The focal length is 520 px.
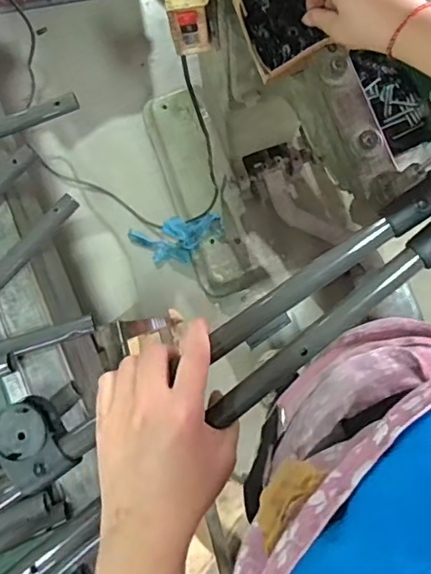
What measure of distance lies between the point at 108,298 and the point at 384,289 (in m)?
1.071

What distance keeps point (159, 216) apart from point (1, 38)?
29.44 inches

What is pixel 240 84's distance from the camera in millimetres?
699

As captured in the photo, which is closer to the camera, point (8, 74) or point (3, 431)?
point (3, 431)

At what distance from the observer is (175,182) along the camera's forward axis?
1.339 metres

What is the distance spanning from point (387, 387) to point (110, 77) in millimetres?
1282

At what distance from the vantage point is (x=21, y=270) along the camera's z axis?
543mm

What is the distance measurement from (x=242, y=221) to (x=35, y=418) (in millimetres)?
957

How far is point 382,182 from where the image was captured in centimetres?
45.6

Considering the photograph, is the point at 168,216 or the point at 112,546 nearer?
the point at 112,546

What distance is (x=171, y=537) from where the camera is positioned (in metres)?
0.345

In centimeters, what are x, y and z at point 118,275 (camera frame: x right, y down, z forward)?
(-25.0, -3.8, 138.6)

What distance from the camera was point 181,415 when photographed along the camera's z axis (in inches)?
13.52

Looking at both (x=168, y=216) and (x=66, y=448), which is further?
(x=168, y=216)

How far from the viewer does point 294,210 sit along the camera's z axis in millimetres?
1188

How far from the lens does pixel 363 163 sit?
47.8 cm

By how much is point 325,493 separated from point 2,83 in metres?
1.522

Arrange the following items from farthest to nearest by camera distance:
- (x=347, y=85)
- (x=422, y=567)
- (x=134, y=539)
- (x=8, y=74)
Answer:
1. (x=8, y=74)
2. (x=347, y=85)
3. (x=134, y=539)
4. (x=422, y=567)

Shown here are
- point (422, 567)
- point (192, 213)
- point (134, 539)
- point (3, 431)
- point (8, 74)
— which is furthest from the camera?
point (8, 74)

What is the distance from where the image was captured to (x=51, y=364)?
543mm

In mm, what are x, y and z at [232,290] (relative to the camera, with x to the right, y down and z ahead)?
(44, 2, 1344)

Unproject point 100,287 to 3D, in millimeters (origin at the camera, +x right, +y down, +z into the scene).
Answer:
(-289, -8, 1362)

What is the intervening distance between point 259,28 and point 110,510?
1.364ft
